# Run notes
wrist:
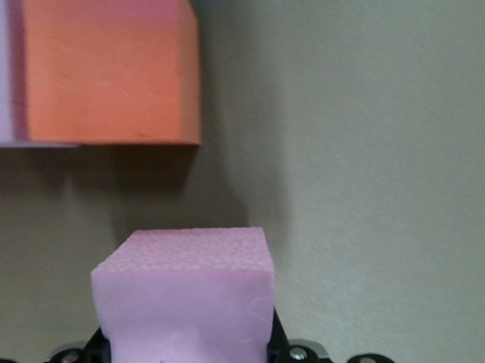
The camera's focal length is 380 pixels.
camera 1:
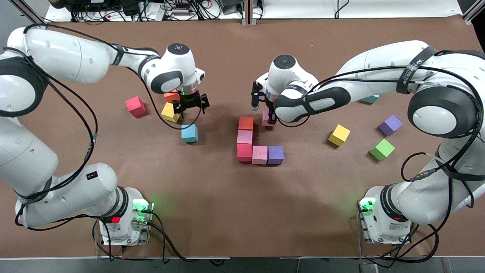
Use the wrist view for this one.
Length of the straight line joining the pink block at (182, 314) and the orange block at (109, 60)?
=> Approx. 9.3cm.
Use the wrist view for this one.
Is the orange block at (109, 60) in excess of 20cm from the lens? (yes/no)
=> No.
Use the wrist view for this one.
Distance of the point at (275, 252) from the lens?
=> Approx. 20.1cm.
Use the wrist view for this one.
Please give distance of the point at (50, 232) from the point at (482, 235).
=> Approx. 22.6cm.
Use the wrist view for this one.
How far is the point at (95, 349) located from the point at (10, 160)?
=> Approx. 13.1cm.
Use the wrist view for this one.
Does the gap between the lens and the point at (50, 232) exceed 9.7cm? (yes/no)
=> Yes.
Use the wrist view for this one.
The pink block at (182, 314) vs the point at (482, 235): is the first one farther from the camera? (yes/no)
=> No.
